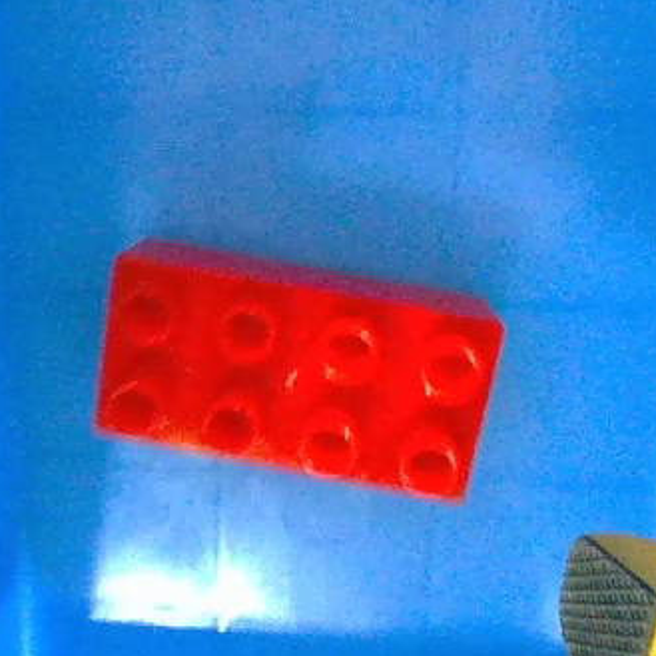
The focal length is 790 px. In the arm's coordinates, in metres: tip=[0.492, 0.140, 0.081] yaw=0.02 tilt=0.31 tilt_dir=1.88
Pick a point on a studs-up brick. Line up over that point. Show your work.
Studs-up brick: pixel (294, 367)
Spot straight below the gripper: (286, 465)
Error right in the picture ≈ 0.001 m
Error up in the picture ≈ 0.016 m
Picture right, in the arm's axes = (cos(yaw), sin(yaw)) = (cos(0.02), sin(0.02)) = (1.000, 0.020)
Picture up, in the arm's axes = (-sin(yaw), cos(yaw)) = (-0.020, 1.000)
Move = error right × picture right + error up × picture up = 0.001 × (1.000, 0.020) + 0.016 × (-0.020, 1.000) = (0.001, 0.016) m
Goal = tip + move = (0.492, 0.140) + (0.001, 0.016) = (0.493, 0.156) m
Length of the move = √(0.001² + 0.016²) = 0.016 m
Lined up already (within 0.02 m)? 0.016 < 0.02, so yes
